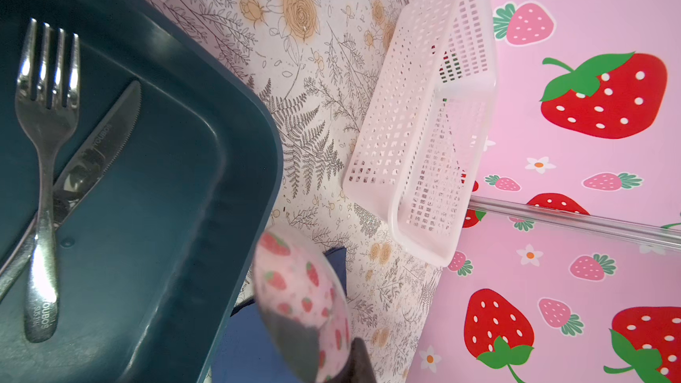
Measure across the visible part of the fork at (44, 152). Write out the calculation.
Actual size ≈ 16.6 cm
Edges: (35, 342), (50, 27)
Size in the image = sqrt((50 - 35)^2 + (342 - 27)^2) = 315 px
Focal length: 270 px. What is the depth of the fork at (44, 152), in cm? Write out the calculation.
Depth = focal length * actual size / size in the image = 270 * 16.6 / 315 = 14.2 cm
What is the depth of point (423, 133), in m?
0.522
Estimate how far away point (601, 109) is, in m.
0.491
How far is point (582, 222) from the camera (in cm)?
73.0
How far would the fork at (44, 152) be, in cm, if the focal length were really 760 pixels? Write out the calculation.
Depth = focal length * actual size / size in the image = 760 * 16.6 / 315 = 40.1 cm
